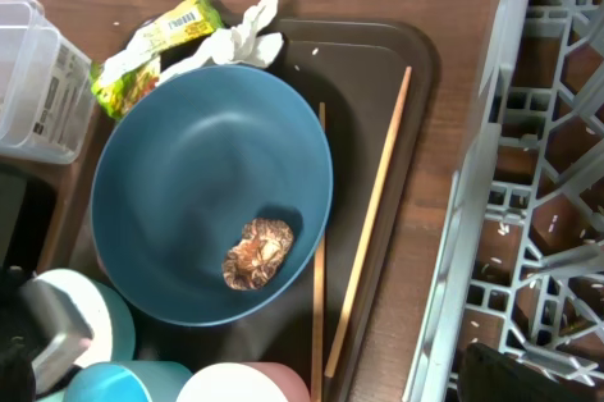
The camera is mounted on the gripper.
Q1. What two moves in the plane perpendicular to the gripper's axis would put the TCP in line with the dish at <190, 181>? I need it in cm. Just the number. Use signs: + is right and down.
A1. -5.4, 4.6

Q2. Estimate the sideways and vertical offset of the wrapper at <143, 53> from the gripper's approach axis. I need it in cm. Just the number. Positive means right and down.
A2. -9.5, -6.0

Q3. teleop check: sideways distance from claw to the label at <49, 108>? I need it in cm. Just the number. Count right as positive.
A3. -18.6

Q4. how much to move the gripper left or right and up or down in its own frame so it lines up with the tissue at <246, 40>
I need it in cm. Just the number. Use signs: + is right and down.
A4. -0.3, -7.0

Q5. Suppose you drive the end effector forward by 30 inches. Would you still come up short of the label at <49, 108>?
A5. No

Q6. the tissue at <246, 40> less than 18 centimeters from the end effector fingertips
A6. No

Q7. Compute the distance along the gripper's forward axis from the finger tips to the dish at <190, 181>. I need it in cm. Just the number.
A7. 28.5

